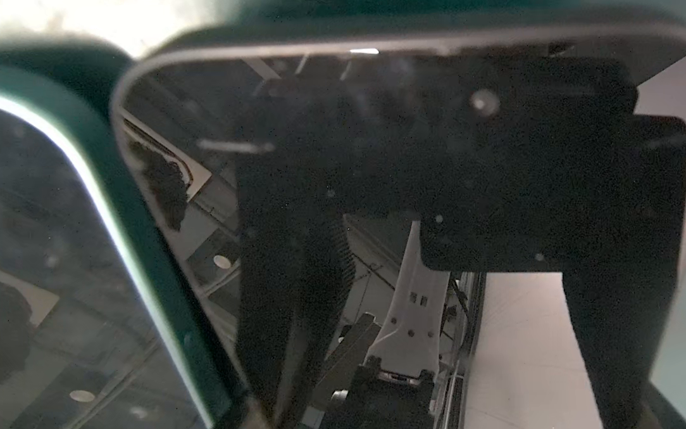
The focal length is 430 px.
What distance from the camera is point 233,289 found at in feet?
0.265

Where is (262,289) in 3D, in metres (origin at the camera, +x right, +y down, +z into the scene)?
(-0.012, 0.011, 0.080)

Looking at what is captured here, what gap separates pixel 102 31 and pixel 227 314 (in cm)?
4.6

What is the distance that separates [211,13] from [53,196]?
1.34 inches

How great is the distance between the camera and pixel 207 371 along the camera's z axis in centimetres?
9.0

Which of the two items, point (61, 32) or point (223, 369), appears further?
point (223, 369)

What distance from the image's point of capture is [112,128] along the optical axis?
70 mm

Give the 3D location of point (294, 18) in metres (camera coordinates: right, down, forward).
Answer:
(-0.007, -0.027, 0.063)

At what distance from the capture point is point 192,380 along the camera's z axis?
8.8cm

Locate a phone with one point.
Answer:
[412,150]

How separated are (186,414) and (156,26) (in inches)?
2.87

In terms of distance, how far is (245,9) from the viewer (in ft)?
0.207

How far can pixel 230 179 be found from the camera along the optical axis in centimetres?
7.0

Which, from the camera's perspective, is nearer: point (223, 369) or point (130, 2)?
point (130, 2)

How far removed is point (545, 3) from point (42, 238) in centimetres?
8.6

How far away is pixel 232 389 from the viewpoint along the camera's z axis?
95mm

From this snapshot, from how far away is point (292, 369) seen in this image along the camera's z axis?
9.0 centimetres
